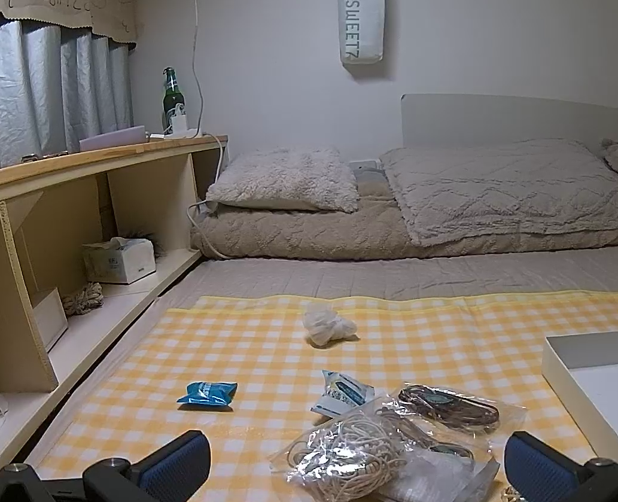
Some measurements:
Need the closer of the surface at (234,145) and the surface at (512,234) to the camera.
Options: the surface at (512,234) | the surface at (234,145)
the surface at (512,234)
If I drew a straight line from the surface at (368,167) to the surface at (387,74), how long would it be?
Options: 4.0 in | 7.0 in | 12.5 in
12.5 in
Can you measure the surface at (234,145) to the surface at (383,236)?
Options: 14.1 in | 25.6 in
25.6 in
